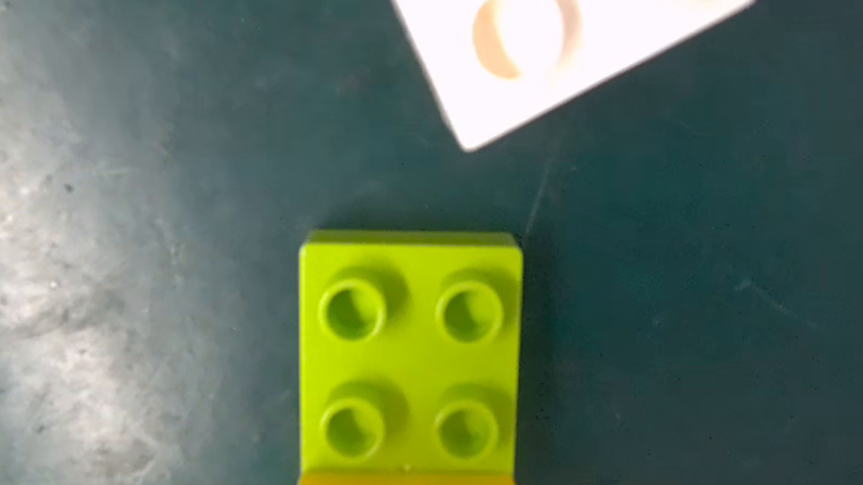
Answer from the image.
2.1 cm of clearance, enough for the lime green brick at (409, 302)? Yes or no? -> no
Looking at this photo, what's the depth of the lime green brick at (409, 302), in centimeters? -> 10.4
